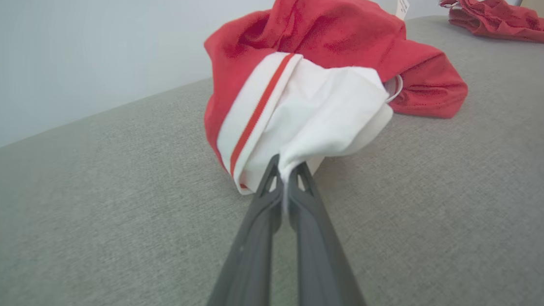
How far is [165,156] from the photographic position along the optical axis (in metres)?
0.21

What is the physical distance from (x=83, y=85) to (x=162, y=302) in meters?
0.44

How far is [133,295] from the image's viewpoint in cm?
12.7

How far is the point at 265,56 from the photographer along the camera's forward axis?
0.14 meters

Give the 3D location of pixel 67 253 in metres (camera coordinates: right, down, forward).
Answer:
(-0.129, 0.064, 0.148)

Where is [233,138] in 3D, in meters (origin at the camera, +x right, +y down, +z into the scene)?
(-0.021, -0.008, 0.134)

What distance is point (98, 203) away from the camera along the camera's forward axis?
0.577 ft

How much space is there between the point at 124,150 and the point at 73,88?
11.84 inches

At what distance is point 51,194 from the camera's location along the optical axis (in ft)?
0.62

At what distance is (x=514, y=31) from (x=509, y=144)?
0.898 feet

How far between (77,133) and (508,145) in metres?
0.42

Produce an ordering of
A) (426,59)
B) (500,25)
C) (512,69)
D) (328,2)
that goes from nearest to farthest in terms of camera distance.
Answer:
(328,2) < (426,59) < (512,69) < (500,25)

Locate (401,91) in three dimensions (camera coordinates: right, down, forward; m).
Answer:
(0.117, -0.056, 0.208)

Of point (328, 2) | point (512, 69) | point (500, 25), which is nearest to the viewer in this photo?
point (328, 2)

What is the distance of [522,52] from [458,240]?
0.37 m

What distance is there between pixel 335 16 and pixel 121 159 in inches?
8.27

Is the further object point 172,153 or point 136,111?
point 136,111

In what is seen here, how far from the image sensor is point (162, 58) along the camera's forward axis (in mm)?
450

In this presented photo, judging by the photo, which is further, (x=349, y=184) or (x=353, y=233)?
(x=349, y=184)

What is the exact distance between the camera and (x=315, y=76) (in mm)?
132

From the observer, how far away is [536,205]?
145mm

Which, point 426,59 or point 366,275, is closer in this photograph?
point 366,275

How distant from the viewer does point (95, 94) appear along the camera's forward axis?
16.99 inches
